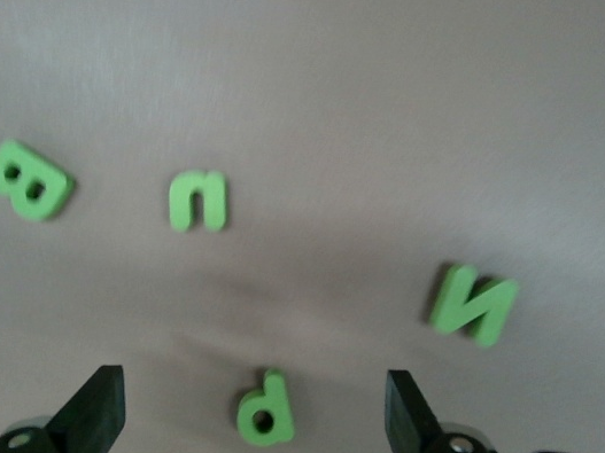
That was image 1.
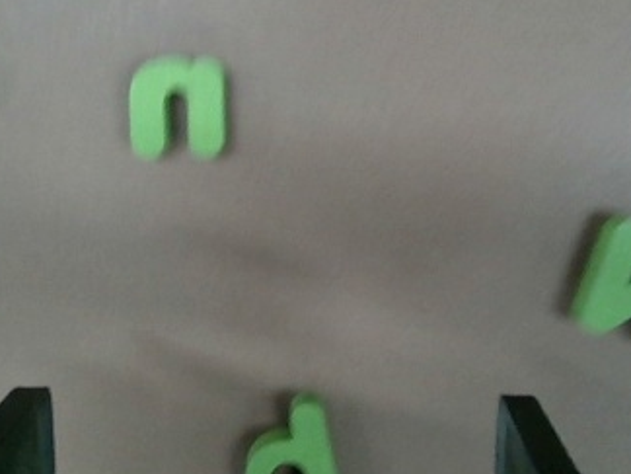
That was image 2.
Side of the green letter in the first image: right.
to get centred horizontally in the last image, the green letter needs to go left.
